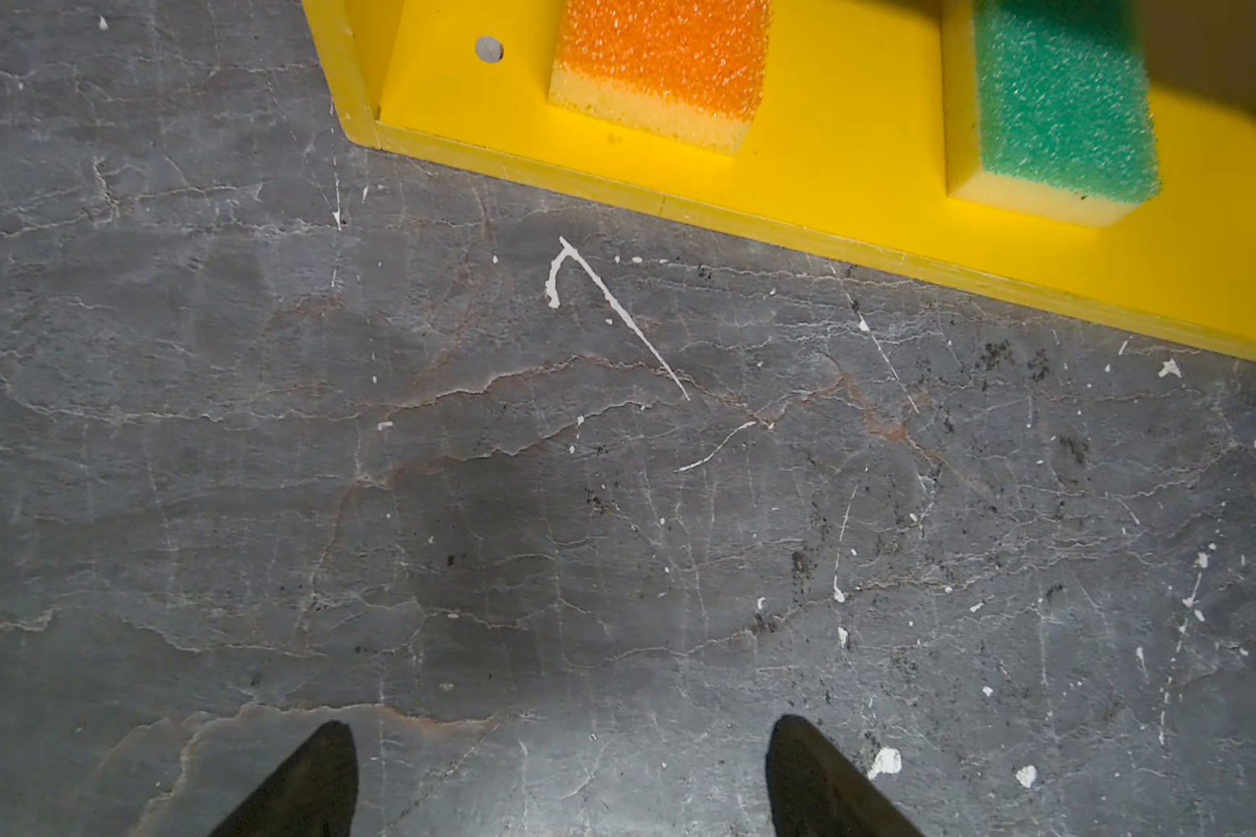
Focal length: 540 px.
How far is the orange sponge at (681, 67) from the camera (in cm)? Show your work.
Actual span ≈ 6.9 cm
Endpoints: (556, 51), (763, 78)
Span in pixels = sqrt((763 - 556)^2 + (78 - 51)^2) = 209 px
Distance from the camera = focal length * actual span / span in pixels = 540 * 6.9 / 209 = 17.8 cm
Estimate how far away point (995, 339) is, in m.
0.210
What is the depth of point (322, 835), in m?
0.084
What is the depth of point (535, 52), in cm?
18.8
